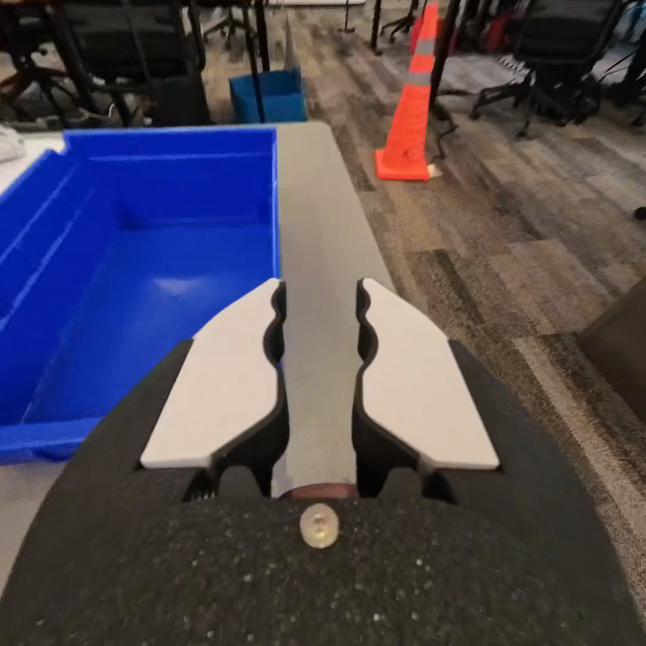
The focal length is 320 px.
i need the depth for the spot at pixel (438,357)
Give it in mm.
roughly 88 millimetres
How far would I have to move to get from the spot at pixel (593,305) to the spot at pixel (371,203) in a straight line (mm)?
roughly 1045 millimetres
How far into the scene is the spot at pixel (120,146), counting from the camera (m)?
roughly 0.317 metres
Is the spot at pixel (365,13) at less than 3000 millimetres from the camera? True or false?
false
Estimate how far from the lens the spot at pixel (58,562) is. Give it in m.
roughly 0.050 metres
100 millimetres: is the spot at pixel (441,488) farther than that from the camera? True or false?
false
